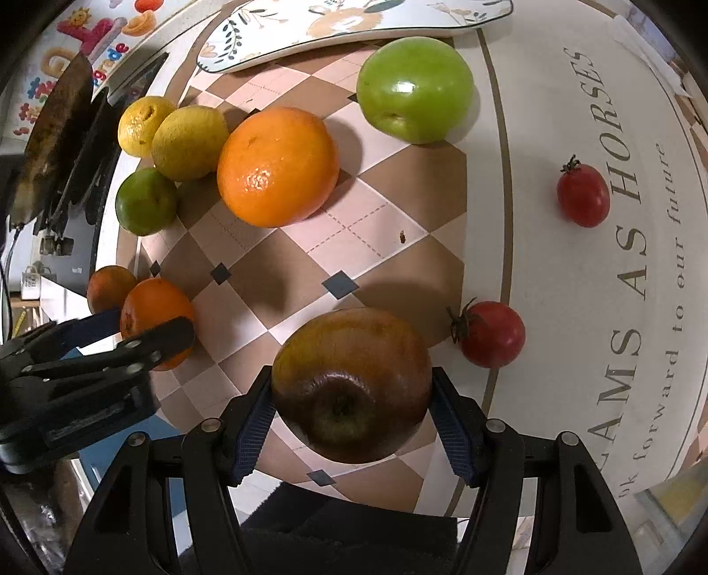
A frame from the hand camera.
camera depth of the surface at column 549, row 294 = 10cm.
proximity winner the surface at column 567, row 243 vs the surface at column 338, row 132 = The surface at column 567, row 243.
the surface at column 517, row 161 / the surface at column 532, row 466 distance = 13cm.
sensor-to-surface at column 224, row 332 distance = 15cm.
